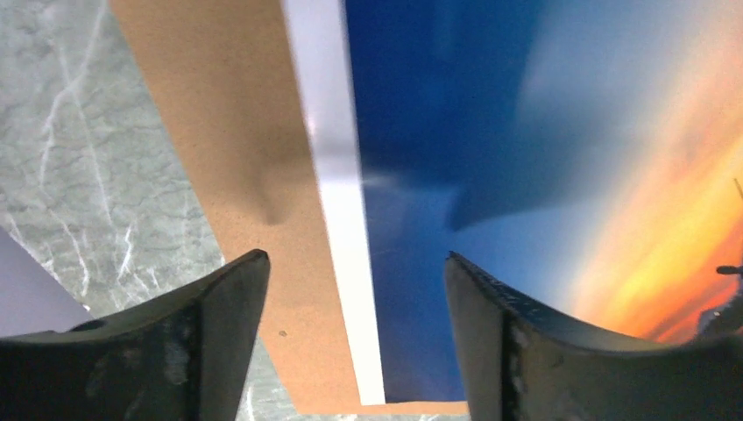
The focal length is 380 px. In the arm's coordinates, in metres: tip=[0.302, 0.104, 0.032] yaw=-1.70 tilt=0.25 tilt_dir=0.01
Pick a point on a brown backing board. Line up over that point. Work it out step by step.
Brown backing board: at (209, 47)
Spot straight below the gripper: (358, 227)
Offset right in the image ≈ -0.047 m
Offset up in the image ≈ 0.074 m
Image right, in the arm's axes = (cos(yaw), sin(yaw)) = (cos(-1.70), sin(-1.70)) = (-0.129, -0.992)
Image up, in the arm's axes = (-sin(yaw), cos(yaw)) = (0.992, -0.129)
Move = offset right · image right + offset up · image up = -0.047 · (-0.129, -0.992) + 0.074 · (0.992, -0.129) = (0.079, 0.037) m
New position = tip + move = (0.302, 0.104) + (0.079, 0.037) = (0.381, 0.141) m
Distance to move = √(0.079² + 0.037²) = 0.087 m
Lined up before moving (within 0.02 m)? 0.087 ≥ 0.02, so no
